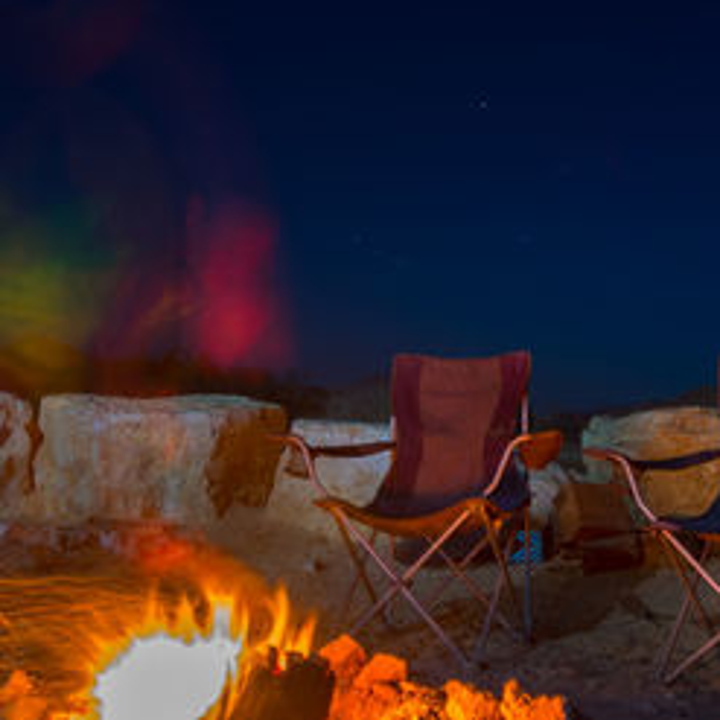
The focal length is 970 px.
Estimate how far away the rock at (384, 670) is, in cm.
193.8
